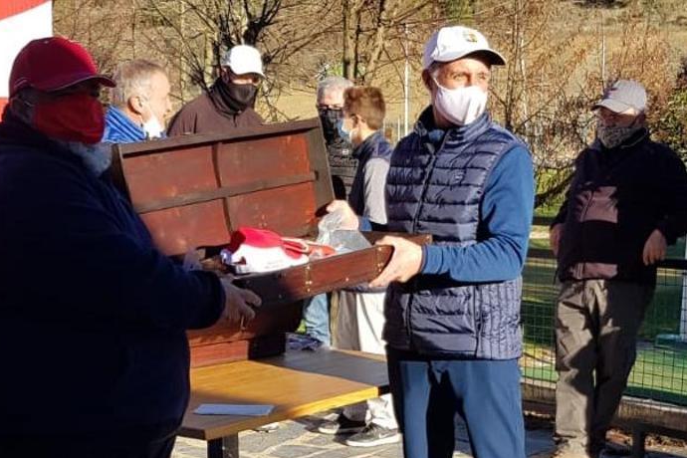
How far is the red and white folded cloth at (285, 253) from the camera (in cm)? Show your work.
Opposite edges: (221, 252), (336, 252)
Real size ≈ 38.8 cm
Apparent size = 336 - 221 = 115 px
Focal length ≈ 1090 px
Distance = focal length · real size / apparent size = 1090 · 38.8 / 115 = 367.8 cm
